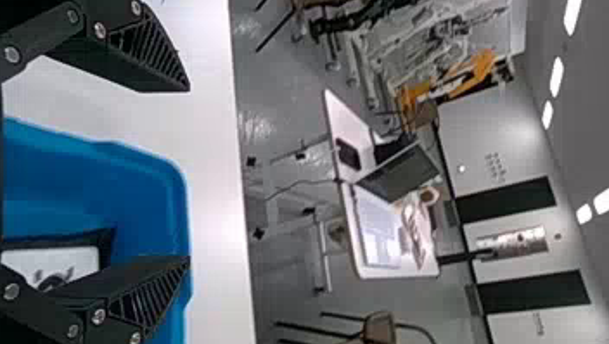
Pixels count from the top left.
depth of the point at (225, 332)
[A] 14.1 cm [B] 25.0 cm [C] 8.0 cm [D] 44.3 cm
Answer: [D] 44.3 cm
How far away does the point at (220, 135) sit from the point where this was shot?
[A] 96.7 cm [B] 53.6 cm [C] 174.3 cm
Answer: [B] 53.6 cm
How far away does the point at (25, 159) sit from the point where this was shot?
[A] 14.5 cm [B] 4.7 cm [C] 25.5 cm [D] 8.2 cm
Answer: [C] 25.5 cm
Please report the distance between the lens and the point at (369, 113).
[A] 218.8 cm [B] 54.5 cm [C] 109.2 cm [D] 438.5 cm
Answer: [D] 438.5 cm
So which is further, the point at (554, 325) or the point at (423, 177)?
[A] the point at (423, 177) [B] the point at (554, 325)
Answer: [B] the point at (554, 325)
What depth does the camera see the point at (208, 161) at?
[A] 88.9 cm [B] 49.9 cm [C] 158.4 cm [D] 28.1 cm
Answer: [B] 49.9 cm
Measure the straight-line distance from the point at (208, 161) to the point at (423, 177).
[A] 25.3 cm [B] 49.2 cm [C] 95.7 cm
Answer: [C] 95.7 cm
